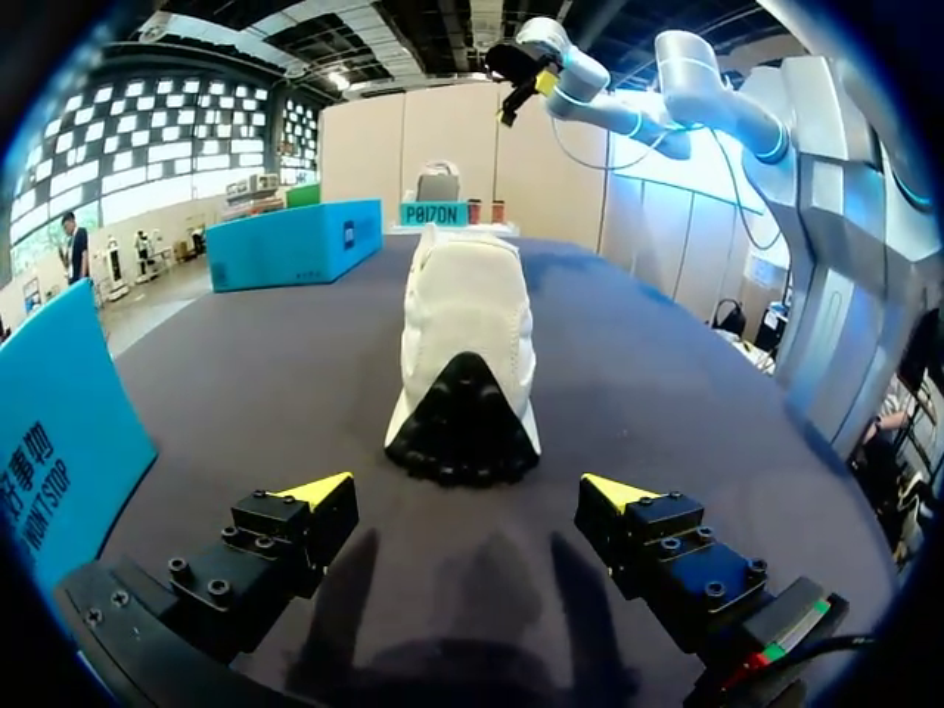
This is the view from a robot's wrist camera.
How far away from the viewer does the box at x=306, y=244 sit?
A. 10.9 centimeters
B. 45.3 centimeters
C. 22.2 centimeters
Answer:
B
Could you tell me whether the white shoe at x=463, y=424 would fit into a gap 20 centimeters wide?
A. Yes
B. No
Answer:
A
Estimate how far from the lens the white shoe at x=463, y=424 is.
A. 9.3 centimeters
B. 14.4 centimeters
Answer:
B
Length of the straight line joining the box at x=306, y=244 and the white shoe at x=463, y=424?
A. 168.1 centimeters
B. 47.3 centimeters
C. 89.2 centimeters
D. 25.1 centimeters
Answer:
B
